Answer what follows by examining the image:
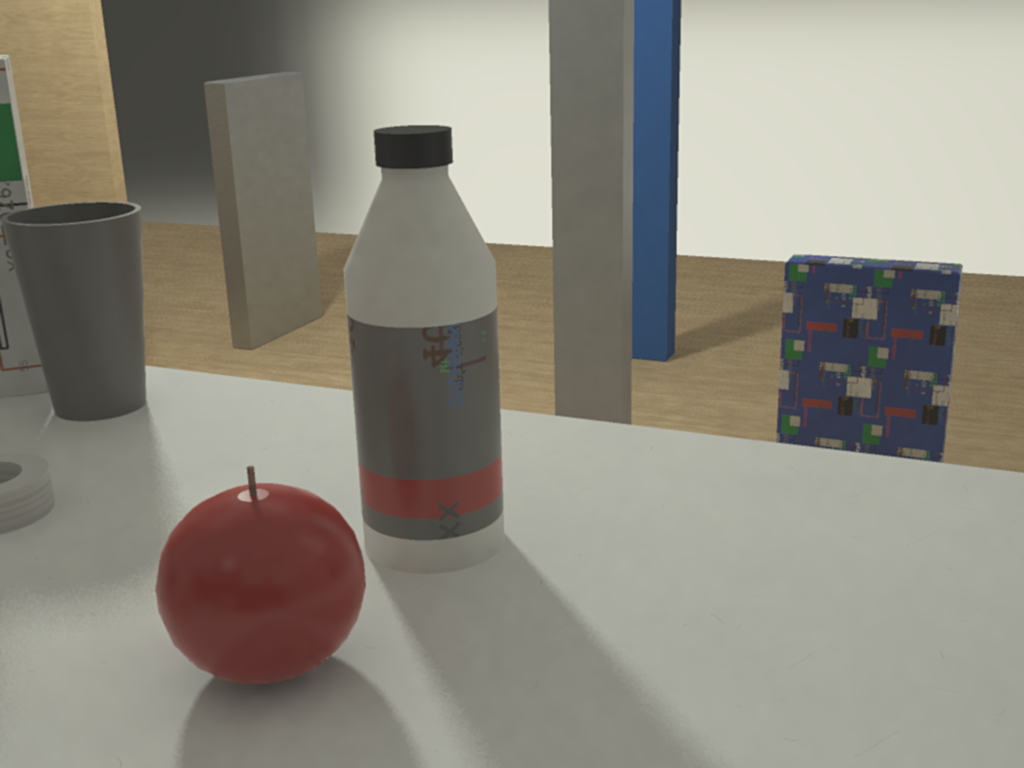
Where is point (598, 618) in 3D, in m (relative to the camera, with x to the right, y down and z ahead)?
(0.032, 0.088, 0.435)

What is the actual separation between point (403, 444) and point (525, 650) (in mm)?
94

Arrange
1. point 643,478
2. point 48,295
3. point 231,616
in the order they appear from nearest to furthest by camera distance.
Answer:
point 231,616 < point 643,478 < point 48,295

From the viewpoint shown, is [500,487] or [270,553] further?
[500,487]

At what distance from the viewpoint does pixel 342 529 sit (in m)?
0.394

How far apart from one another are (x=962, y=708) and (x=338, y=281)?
4.555m

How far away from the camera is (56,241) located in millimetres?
611

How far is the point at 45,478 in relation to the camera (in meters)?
0.534

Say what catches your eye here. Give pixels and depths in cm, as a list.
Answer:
- cup (84,303): 62.7 cm

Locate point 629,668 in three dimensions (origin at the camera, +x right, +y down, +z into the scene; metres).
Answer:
(0.041, 0.098, 0.402)

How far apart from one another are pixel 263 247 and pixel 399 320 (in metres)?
3.583

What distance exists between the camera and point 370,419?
45.9cm

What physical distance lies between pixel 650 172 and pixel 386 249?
10.317ft

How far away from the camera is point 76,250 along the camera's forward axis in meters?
0.615

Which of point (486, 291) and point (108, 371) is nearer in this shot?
point (486, 291)

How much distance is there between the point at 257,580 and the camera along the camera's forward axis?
1.205 ft

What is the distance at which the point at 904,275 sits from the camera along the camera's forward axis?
2.248 m

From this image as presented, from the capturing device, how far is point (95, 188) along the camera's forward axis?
3196 mm
